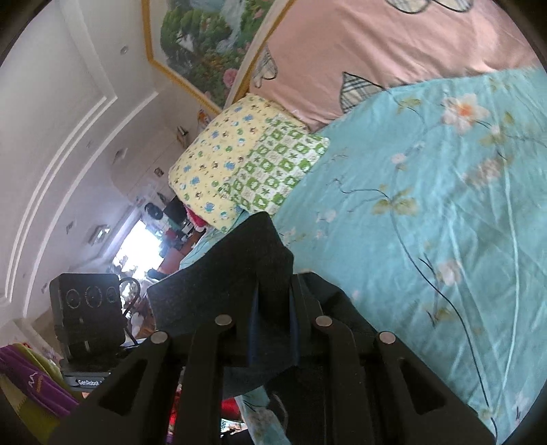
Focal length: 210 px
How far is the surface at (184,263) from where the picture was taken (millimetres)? around 753 millimetres
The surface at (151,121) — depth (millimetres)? around 2235 millimetres
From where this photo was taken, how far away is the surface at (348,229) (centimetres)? around 32.2 centimetres
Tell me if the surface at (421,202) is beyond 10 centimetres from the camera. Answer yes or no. yes
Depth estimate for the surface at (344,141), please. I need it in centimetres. around 52.9 centimetres
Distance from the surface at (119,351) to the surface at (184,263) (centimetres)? around 64.0 centimetres
